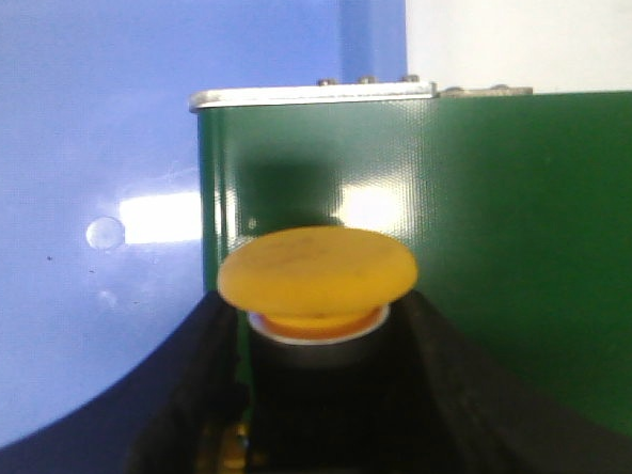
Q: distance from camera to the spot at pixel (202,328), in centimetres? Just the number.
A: 10.5
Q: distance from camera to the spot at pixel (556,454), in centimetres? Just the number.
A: 6.3
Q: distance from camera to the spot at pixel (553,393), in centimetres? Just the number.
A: 17.7
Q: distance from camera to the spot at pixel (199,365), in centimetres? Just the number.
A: 9.2
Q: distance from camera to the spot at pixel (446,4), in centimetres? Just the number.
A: 23.7
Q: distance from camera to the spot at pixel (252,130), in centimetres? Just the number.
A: 16.8
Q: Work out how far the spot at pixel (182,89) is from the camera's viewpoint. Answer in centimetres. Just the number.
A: 23.2
